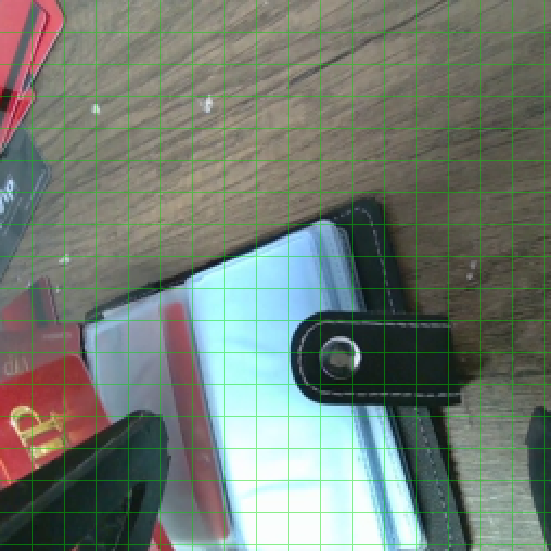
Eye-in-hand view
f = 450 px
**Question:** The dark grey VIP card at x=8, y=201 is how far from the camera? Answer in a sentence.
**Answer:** It's 25.3 cm away.

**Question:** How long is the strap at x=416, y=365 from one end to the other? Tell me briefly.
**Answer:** around 4.0 cm

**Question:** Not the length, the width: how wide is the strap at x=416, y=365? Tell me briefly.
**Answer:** 2.2 cm

